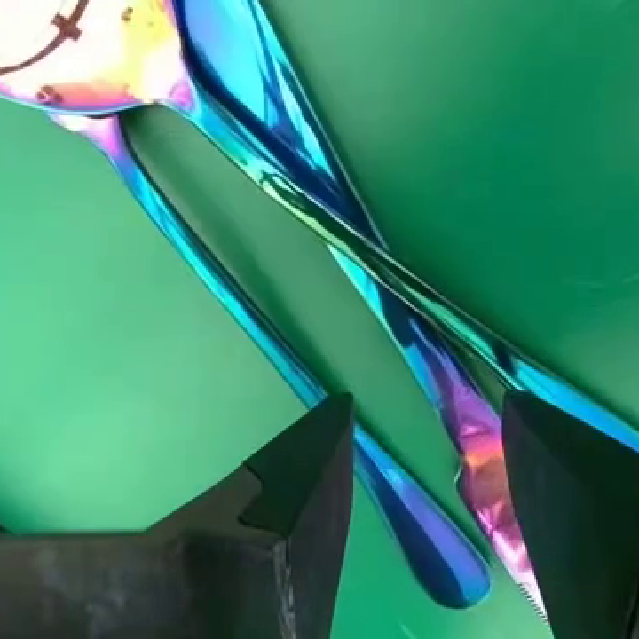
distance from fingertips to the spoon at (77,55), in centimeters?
9.5 centimeters
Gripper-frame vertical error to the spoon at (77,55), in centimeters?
6.6 centimeters up
